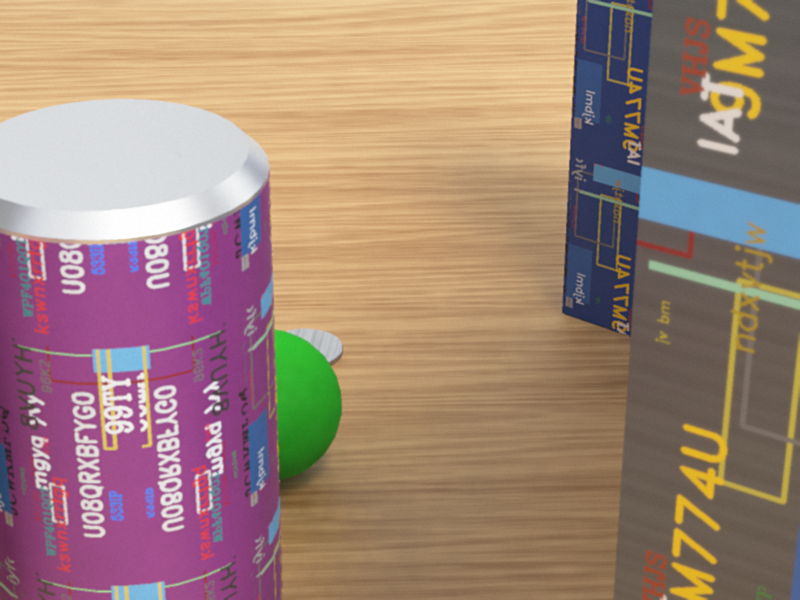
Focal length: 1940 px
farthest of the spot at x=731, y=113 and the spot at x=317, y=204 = spot at x=317, y=204
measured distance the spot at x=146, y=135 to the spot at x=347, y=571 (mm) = 130
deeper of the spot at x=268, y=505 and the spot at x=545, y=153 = spot at x=545, y=153
